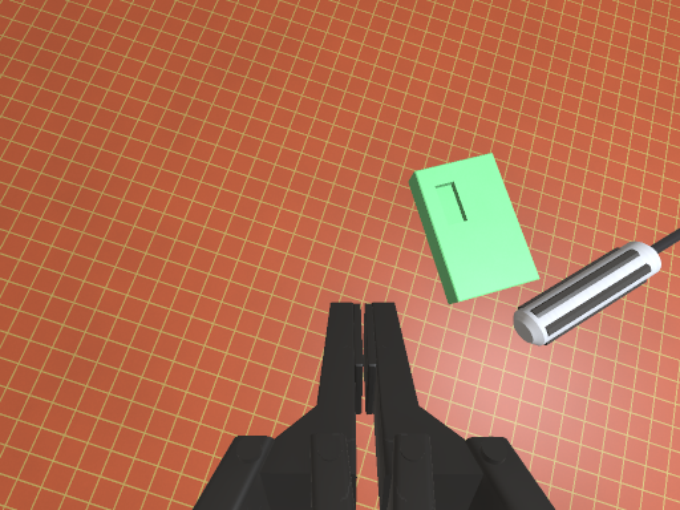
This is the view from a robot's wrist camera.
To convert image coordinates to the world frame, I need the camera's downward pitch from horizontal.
77°
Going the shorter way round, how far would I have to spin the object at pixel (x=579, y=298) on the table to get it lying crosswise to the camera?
29°
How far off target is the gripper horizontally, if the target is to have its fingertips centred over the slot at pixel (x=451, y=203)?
74 millimeters
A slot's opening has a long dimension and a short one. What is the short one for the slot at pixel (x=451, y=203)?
9 millimeters
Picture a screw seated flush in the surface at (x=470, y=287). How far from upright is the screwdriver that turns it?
0°
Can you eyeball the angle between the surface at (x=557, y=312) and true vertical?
83°
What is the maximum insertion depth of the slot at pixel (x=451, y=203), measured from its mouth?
4 millimeters
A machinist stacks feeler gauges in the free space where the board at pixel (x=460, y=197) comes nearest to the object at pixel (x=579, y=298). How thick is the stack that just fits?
6 millimeters
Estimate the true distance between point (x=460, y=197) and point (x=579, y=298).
66 millimeters
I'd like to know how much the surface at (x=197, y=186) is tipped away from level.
0°
